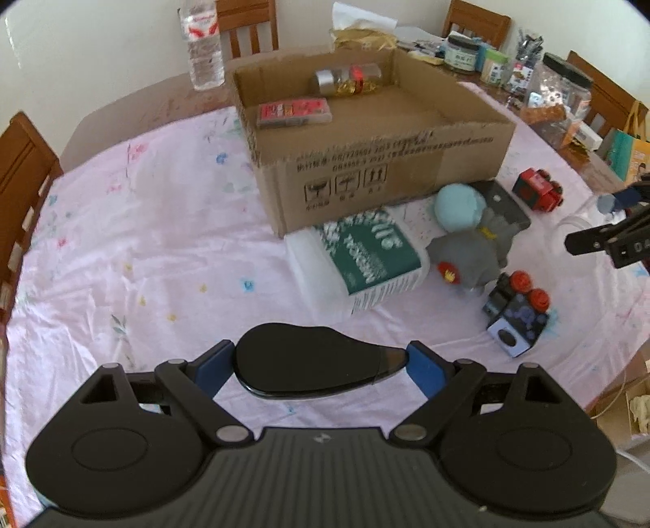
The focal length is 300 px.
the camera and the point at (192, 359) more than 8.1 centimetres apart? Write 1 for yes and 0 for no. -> 1
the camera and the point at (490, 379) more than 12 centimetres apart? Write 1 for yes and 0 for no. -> 0
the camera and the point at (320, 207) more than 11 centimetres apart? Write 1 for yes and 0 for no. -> 1
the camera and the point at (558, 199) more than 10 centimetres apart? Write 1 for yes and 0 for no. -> 1
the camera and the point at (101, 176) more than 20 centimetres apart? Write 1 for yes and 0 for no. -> 1
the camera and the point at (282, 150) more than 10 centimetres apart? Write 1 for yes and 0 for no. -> 1
